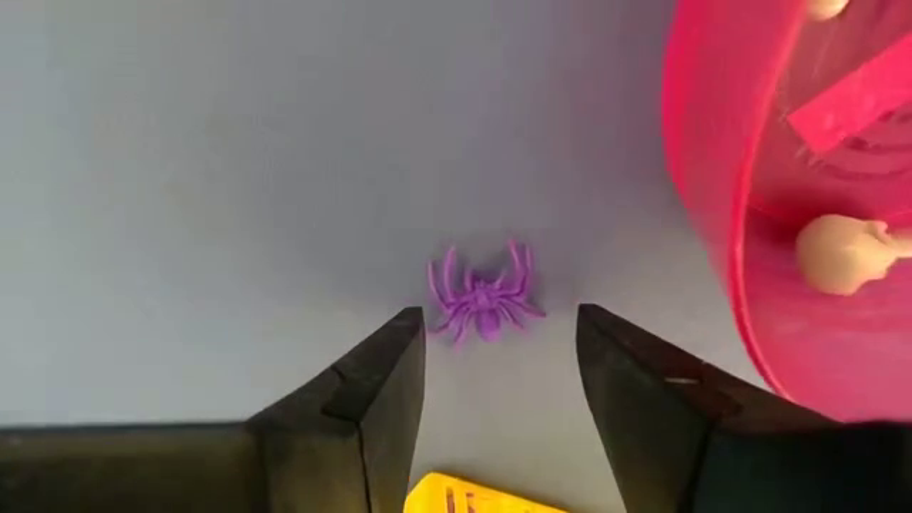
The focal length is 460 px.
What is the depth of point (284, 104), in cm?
8.8
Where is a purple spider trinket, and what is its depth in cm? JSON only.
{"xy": [485, 302], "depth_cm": 11.4}
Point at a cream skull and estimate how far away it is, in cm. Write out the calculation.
Location: (841, 254)
Endpoints: (854, 218), (854, 292)
Apparent size = 292 - 218 = 74 px
Actual size: about 1.6 cm
Depth = focal length * actual size / apparent size = 460 * 1.6 / 74 = 9.9 cm
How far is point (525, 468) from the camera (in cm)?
15.0
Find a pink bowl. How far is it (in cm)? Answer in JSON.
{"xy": [798, 187], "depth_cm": 9.6}
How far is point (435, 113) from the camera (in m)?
0.09
